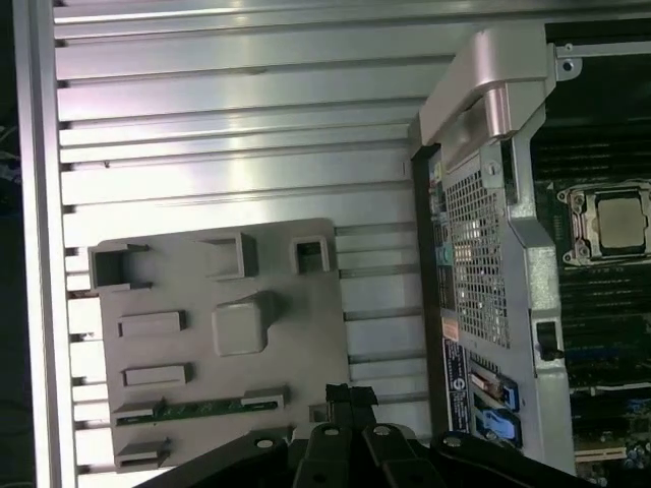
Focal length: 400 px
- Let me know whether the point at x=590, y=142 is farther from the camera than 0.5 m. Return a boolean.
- False
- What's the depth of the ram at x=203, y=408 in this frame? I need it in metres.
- Roughly 0.351 m from the viewpoint.
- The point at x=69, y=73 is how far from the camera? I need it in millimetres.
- That's 376 mm.
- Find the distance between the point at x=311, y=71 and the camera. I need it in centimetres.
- Roughly 38.2 cm.
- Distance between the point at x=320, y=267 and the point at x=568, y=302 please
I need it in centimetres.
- About 22.3 cm, straight-line.
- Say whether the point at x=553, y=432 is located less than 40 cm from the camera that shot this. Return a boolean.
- True
